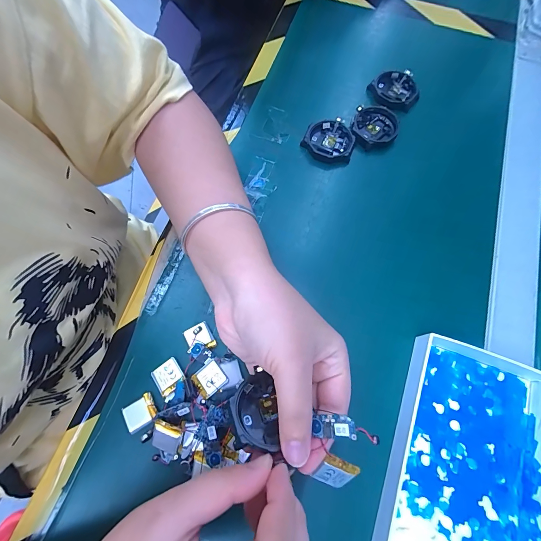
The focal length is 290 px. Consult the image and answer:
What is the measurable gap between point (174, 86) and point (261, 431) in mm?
270

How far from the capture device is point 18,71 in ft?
0.531

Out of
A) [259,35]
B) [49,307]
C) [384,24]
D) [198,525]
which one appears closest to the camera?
[198,525]

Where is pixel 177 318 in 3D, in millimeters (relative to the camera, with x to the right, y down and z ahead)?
(-80, 41, 251)

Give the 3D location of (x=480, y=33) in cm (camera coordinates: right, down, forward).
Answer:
(27.1, -30.6, 37.5)

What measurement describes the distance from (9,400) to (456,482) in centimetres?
32.1

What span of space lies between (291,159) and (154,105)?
142 mm

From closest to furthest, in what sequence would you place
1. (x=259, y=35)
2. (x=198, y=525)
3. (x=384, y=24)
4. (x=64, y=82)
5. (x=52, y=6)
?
(x=198, y=525) → (x=52, y=6) → (x=64, y=82) → (x=384, y=24) → (x=259, y=35)

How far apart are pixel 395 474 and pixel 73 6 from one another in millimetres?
378

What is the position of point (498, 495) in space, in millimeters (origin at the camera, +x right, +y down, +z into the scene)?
(165, 163, 210)

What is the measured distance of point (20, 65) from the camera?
6.31 inches

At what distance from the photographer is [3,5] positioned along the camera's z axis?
0.145 meters

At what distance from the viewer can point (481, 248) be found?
56.4 cm

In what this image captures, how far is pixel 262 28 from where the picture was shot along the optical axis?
460mm

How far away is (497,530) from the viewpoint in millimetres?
202

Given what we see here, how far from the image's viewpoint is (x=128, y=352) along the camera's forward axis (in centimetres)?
24.6

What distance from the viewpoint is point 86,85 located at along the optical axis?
0.624 feet

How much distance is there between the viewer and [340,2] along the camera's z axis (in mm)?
395

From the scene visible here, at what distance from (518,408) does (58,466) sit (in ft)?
1.168

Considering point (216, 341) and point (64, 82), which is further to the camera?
point (216, 341)

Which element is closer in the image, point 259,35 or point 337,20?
point 337,20

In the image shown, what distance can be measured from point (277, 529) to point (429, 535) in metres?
0.146

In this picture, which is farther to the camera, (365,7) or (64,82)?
(365,7)
